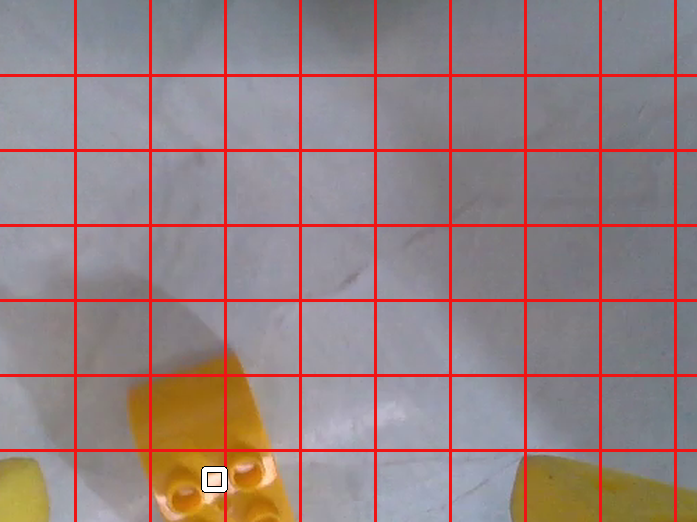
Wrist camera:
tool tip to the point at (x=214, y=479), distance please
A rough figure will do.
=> 48 mm
